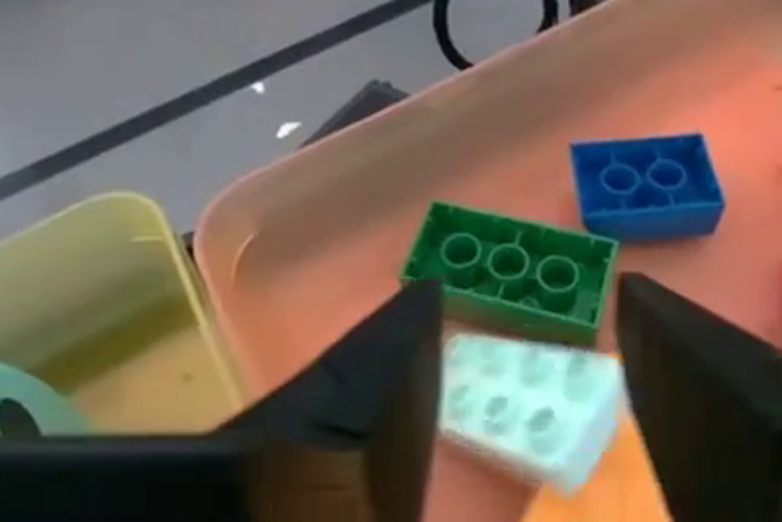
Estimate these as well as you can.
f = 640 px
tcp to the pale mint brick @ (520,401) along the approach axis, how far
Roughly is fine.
4 cm
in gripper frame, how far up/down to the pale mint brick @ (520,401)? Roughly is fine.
6 cm down
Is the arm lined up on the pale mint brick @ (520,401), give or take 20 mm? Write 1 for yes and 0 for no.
0
